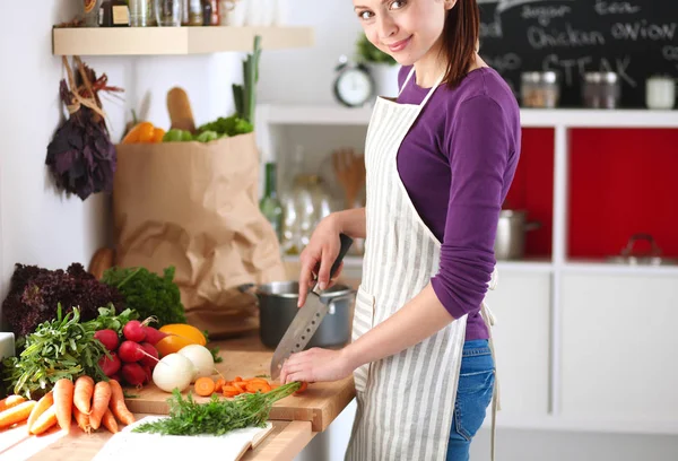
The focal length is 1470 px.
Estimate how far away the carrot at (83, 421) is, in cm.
236.8
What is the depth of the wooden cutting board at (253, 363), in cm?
250.3
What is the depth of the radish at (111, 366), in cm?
251.8
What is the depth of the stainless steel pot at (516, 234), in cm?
436.4
